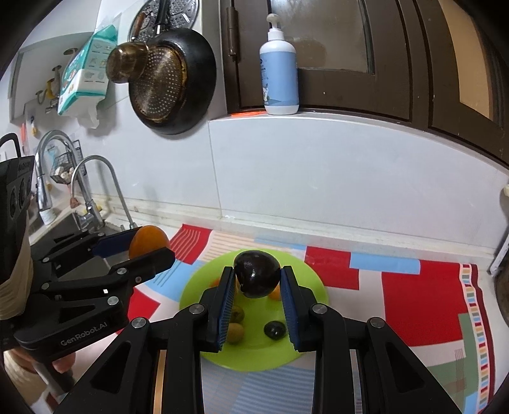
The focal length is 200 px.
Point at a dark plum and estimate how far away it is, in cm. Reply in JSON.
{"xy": [257, 278], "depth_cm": 10.9}
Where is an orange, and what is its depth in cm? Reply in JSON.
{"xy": [149, 243], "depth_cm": 14.2}
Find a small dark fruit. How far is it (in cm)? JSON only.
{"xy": [275, 329], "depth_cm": 21.6}
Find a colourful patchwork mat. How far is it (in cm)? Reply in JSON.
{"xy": [413, 286], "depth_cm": 25.4}
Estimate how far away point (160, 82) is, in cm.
24.9
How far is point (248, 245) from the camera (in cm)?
38.0
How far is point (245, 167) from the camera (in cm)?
34.3
